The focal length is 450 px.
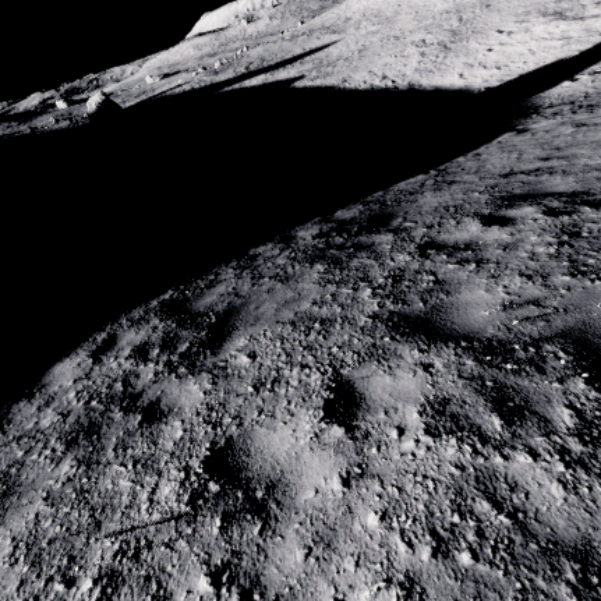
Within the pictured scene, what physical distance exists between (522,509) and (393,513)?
0.69 meters

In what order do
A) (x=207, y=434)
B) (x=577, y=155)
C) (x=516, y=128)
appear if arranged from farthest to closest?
(x=516, y=128) → (x=577, y=155) → (x=207, y=434)

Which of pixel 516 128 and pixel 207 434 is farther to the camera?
pixel 516 128

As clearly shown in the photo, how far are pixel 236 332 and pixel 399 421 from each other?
2676 millimetres

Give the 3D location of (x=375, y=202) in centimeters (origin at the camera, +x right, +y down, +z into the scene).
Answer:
(176, -229, 1026)

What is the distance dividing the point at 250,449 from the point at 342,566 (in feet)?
4.14

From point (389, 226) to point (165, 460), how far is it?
18.0 feet

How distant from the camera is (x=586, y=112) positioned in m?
14.1

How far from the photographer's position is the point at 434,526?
2.50 meters

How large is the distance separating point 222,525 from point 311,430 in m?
0.91

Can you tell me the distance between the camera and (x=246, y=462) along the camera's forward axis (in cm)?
344

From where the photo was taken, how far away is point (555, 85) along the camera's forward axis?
72.8 ft

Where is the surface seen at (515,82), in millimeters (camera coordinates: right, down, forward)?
(12645, -12823, 25444)

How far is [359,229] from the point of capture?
27.1 ft

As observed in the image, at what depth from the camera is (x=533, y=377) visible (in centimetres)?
318

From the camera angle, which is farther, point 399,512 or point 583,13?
point 583,13

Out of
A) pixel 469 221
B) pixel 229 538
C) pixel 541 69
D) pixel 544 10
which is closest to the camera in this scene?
pixel 229 538

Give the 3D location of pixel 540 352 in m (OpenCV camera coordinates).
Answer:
(1.83, 0.39, 3.37)

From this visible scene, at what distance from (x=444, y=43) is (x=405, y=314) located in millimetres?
42790

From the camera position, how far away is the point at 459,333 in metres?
3.94

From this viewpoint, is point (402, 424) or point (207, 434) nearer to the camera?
point (402, 424)

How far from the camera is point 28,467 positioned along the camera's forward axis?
433 centimetres

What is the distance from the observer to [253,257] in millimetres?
8548
